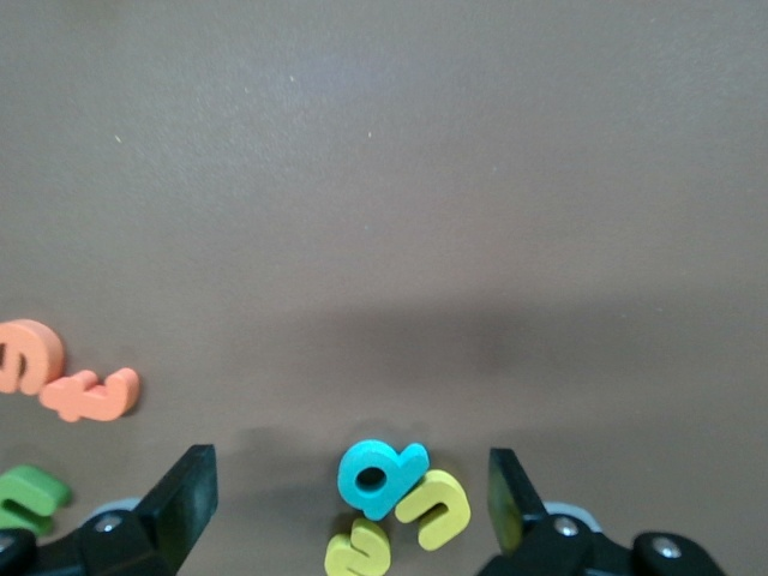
the move, not forward, that aims the claw at the teal looped letter located at column 381, row 477 (centimetres)? Number only. Positive means right and down. 0.9, 0.9
